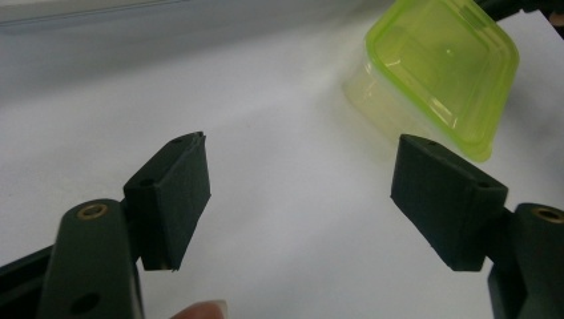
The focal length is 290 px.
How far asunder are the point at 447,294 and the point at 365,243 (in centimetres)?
7.2

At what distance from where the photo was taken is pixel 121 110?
161 millimetres

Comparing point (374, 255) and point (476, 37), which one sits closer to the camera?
point (374, 255)

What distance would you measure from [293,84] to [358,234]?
0.12 m

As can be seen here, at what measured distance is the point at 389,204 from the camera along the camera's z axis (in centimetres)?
20.7

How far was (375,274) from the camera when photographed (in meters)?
0.18

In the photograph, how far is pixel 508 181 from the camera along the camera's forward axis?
10.52 inches

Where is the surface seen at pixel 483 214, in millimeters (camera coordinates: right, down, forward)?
(54, 15, 76)

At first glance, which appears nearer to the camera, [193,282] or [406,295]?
[193,282]

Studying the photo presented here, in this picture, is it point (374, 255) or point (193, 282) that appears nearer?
point (193, 282)

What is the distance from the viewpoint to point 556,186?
0.29 m

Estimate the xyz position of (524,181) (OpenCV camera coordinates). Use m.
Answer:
(0.234, 0.021, 0.276)

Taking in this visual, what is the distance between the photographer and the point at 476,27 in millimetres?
241

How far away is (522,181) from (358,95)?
18.8cm

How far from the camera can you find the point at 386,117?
237 millimetres

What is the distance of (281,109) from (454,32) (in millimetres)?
167

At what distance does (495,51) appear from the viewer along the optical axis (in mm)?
238
